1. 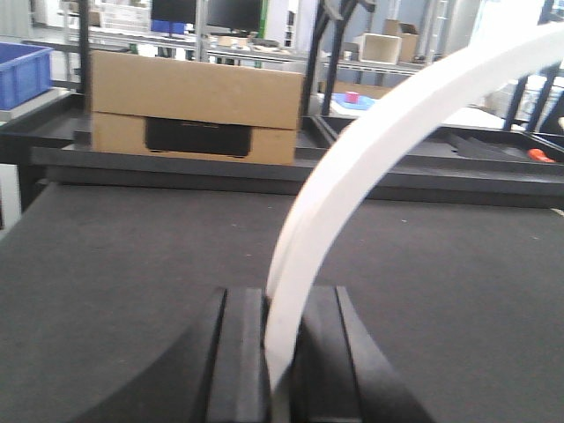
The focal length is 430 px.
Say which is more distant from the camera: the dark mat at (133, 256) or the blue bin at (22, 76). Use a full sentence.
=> From the camera's viewpoint, the farther of the dark mat at (133, 256) and the blue bin at (22, 76) is the blue bin.
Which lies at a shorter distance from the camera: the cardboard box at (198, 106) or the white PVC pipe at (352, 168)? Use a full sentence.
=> Comparing the cardboard box at (198, 106) with the white PVC pipe at (352, 168), the nearer to the camera is the white PVC pipe.
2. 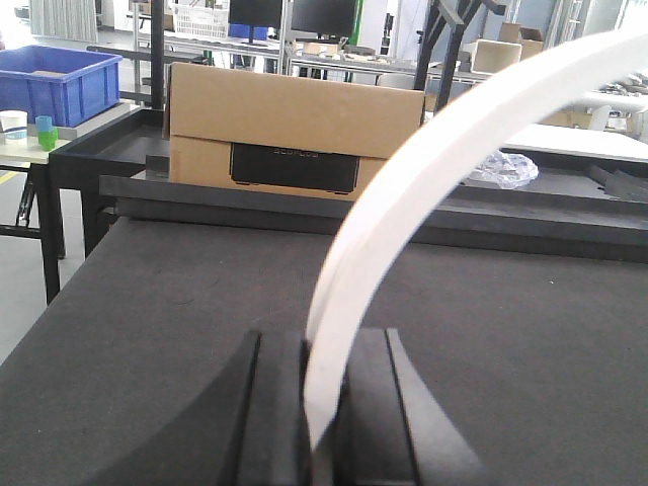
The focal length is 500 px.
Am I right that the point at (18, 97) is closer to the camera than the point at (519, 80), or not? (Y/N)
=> N
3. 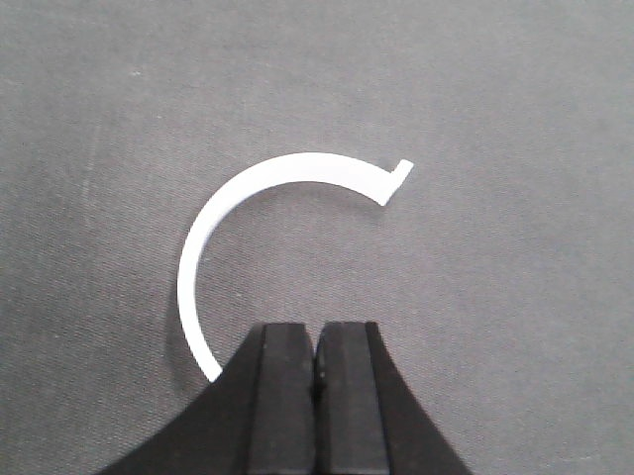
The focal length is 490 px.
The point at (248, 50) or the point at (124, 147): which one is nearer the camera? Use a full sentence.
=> Of the point at (248, 50) and the point at (124, 147), the shallower in depth is the point at (124, 147).
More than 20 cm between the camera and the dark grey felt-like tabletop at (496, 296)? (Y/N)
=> Y
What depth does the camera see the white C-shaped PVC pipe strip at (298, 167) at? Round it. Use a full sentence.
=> The white C-shaped PVC pipe strip at (298, 167) lies at roughly 31 cm from the camera.
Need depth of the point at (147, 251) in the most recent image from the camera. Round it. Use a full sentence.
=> The depth of the point at (147, 251) in the most recent image is 28 cm.
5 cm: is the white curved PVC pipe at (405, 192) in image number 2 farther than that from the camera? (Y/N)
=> Y
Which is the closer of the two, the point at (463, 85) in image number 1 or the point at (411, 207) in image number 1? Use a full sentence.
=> In the comparison between the point at (463, 85) in image number 1 and the point at (411, 207) in image number 1, the closer to the camera is the point at (463, 85) in image number 1.
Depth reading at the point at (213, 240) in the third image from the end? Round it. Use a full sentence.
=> The camera sees the point at (213, 240) in the third image from the end at a depth of 81 cm.
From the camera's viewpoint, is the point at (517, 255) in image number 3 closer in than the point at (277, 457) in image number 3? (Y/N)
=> N
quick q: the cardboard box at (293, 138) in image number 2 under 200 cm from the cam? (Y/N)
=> Y
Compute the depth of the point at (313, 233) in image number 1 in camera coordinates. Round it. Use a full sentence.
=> The camera is separated from the point at (313, 233) in image number 1 by 9 cm.
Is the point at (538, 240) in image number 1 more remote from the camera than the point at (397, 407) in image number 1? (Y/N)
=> Y
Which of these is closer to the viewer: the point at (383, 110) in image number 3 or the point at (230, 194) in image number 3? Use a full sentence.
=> From the camera's viewpoint, the closer of the point at (383, 110) in image number 3 and the point at (230, 194) in image number 3 is the point at (230, 194) in image number 3.
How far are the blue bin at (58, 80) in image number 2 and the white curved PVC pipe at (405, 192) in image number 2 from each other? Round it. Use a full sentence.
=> The blue bin at (58, 80) in image number 2 and the white curved PVC pipe at (405, 192) in image number 2 sit about 143 cm from each other.
